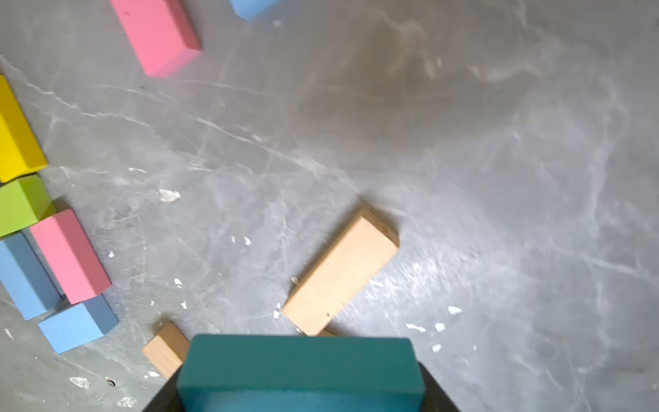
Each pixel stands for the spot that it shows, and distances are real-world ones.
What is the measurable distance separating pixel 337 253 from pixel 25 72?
22.9cm

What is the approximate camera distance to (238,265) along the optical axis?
0.655 ft

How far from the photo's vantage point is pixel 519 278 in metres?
0.172

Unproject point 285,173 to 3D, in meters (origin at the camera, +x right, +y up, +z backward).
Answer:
(-0.025, 0.017, -0.177)

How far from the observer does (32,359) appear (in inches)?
10.65

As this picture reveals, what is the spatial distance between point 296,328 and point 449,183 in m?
0.123

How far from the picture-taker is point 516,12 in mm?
140

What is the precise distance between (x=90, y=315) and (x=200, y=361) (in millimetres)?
204

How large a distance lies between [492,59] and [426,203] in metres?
0.066

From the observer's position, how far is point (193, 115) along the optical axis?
0.577ft

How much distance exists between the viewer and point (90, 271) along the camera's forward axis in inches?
8.37

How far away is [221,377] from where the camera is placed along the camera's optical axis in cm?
7.5

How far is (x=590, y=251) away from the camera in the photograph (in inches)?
6.42

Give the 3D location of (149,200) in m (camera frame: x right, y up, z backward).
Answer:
(-0.119, 0.003, -0.197)

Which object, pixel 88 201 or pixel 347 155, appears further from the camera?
pixel 88 201

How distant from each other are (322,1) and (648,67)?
13.4 cm

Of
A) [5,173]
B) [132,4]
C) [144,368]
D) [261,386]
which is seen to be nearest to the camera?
[261,386]

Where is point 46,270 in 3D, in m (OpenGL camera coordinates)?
(-0.227, -0.048, -0.232)

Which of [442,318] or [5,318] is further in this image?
[5,318]

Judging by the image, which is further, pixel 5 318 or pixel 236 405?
pixel 5 318

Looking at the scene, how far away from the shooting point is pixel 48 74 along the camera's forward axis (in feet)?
0.602

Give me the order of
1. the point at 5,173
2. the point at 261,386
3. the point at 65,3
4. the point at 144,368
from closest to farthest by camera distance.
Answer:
the point at 261,386 < the point at 65,3 < the point at 5,173 < the point at 144,368

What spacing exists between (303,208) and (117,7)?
138mm
